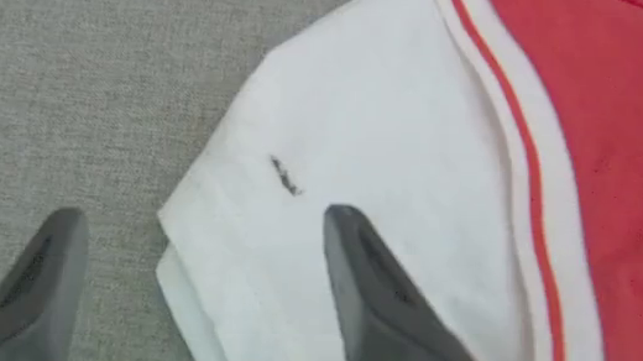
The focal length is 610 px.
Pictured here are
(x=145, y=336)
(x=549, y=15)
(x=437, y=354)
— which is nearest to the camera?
(x=437, y=354)

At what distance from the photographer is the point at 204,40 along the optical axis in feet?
0.606

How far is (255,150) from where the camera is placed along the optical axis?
15.9 centimetres

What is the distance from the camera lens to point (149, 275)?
0.146 m

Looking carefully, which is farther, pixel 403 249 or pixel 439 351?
pixel 403 249

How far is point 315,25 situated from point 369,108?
0.114 ft

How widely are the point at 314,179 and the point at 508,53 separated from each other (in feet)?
0.250

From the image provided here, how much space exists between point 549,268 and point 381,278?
0.086 meters

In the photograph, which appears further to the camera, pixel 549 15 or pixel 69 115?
pixel 549 15

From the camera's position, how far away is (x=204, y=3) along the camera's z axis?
19.3 centimetres

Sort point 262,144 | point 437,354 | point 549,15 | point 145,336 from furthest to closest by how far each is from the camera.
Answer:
point 549,15 > point 262,144 > point 145,336 > point 437,354

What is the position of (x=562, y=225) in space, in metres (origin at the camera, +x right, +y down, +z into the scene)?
(0.060, 0.011, 0.169)

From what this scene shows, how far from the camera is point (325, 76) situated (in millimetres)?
179

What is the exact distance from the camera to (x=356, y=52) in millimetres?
186

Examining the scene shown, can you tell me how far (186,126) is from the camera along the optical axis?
0.168 metres

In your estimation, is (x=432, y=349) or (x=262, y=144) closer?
(x=432, y=349)

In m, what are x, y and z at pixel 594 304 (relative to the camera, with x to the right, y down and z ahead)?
(0.063, 0.029, 0.159)

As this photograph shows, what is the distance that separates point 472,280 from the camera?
158mm

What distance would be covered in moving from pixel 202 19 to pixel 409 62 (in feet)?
0.213

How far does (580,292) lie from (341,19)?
10.0cm

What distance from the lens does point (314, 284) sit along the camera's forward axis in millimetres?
148

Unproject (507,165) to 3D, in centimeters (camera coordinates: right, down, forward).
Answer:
(4.9, -0.4, 17.9)

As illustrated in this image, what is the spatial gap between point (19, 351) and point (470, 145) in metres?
0.138
